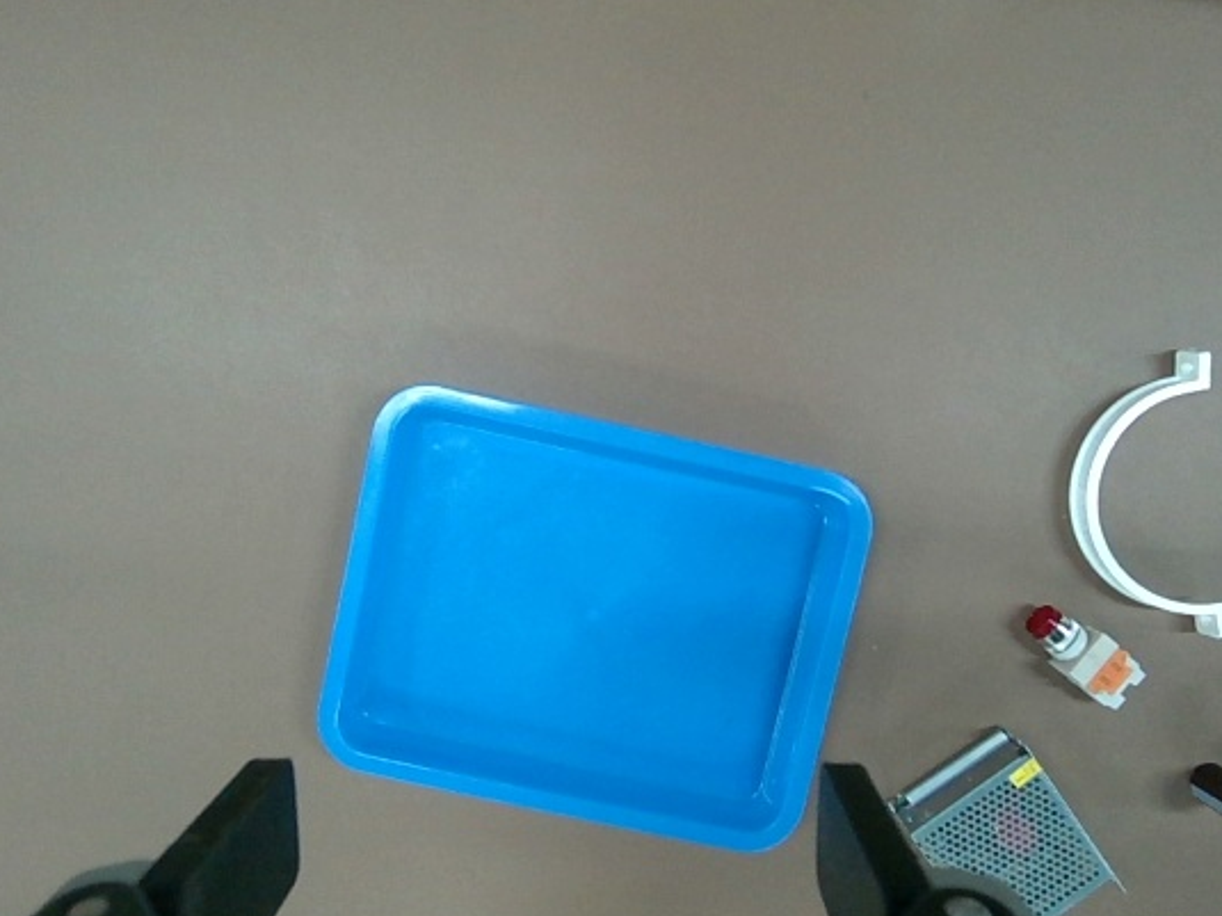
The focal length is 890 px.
- the blue tray width estimate: 33.7 centimetres
